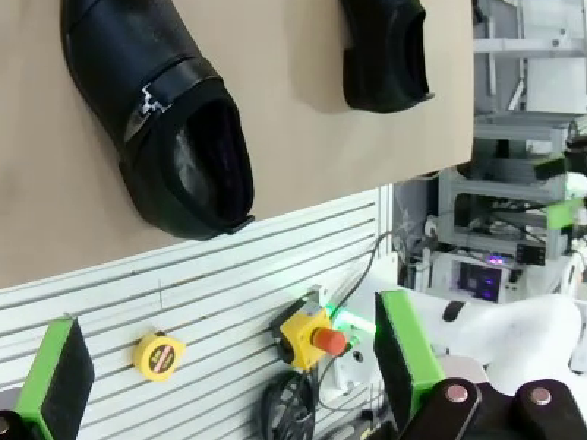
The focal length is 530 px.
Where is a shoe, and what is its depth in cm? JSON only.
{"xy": [164, 107], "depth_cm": 36.7}
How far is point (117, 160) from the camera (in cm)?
43.9
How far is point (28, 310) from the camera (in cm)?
54.3
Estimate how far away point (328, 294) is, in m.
0.877
